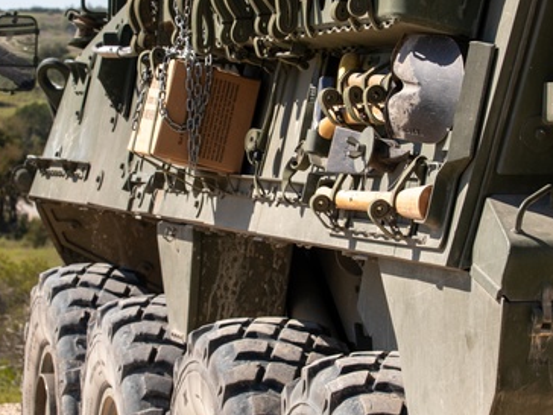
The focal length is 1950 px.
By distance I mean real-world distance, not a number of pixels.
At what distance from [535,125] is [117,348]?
11.2 feet

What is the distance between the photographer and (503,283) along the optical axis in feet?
14.1

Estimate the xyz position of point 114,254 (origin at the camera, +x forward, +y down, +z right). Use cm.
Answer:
(946, 23, -79)

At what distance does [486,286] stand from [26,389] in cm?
551

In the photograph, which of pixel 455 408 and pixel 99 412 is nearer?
pixel 455 408

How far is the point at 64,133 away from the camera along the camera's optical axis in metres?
9.42

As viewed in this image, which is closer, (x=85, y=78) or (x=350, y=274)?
(x=350, y=274)

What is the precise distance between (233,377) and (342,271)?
599mm

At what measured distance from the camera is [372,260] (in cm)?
544

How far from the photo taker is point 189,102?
6526 millimetres

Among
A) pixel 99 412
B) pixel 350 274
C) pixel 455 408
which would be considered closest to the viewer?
pixel 455 408

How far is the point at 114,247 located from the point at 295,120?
3.59 meters

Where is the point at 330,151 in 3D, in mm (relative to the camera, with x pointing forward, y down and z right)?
(5535, -159, 153)

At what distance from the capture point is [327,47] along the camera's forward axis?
5.60 meters

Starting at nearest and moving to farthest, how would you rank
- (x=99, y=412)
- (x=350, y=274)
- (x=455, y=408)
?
(x=455, y=408)
(x=350, y=274)
(x=99, y=412)

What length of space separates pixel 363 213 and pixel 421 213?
1.61 feet

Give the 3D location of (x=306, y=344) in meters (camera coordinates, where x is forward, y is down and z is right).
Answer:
(6.18, 0.43, 0.09)

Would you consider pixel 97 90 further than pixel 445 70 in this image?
Yes

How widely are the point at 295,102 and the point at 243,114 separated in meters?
0.43

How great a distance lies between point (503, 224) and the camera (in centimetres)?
439

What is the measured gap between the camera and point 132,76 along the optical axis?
8348 mm

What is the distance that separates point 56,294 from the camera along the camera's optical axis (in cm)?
909

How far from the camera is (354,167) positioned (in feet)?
17.4
